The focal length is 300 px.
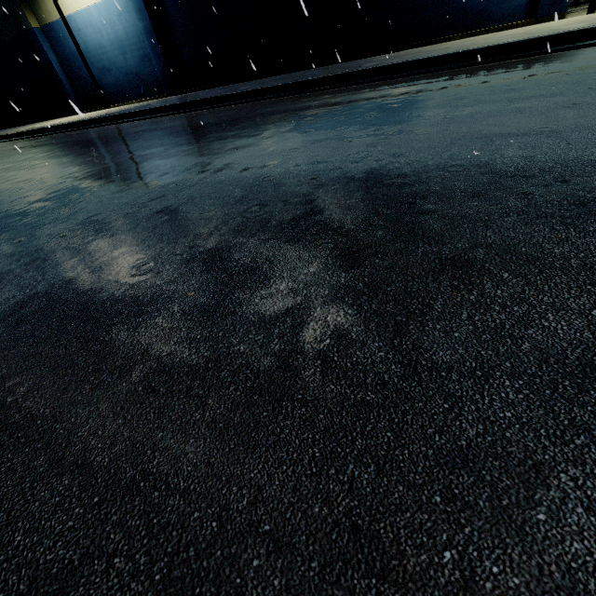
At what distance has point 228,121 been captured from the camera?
671 cm

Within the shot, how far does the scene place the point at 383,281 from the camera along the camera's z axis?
145 cm

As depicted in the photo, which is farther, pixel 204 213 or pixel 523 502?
pixel 204 213

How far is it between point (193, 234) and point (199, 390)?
1476mm

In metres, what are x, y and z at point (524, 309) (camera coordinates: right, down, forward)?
(0.89, 0.05, 1.17)

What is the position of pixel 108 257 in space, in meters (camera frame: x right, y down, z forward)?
(-1.41, -0.30, 2.22)

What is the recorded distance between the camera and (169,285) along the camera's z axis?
1765 millimetres

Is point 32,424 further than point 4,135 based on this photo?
No

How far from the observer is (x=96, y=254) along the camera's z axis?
2.30 m

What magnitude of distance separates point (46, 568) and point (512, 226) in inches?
90.0

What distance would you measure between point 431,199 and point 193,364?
5.97ft

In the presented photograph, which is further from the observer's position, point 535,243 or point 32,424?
point 535,243

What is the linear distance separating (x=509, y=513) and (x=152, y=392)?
46.5 inches

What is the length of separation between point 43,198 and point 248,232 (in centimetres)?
375

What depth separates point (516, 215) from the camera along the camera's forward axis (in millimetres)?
1692

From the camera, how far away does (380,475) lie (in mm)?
815

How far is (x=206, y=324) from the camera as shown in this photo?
4.70 ft

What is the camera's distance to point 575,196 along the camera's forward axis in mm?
1744

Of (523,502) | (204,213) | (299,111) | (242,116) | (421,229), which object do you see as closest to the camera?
(523,502)

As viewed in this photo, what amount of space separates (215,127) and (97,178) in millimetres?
2964

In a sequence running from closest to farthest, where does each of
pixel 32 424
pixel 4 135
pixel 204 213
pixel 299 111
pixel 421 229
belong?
pixel 32 424 < pixel 421 229 < pixel 204 213 < pixel 299 111 < pixel 4 135

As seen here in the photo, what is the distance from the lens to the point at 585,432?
2.65 feet

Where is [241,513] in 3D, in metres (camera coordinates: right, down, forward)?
(-0.15, 0.58, 0.80)
